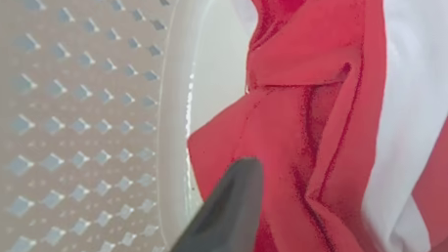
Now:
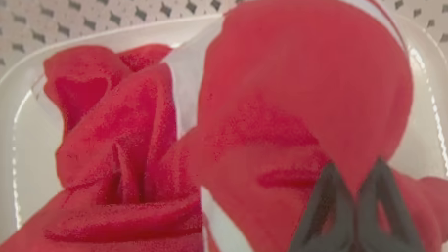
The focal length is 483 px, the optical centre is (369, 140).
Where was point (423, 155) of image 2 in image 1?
out of view
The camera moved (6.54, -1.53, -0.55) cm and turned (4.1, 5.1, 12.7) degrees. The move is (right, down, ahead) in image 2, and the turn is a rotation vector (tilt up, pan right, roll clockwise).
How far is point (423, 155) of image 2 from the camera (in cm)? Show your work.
Same point in image 1: out of view, so can't triangulate
Depth ≈ 28.6 cm
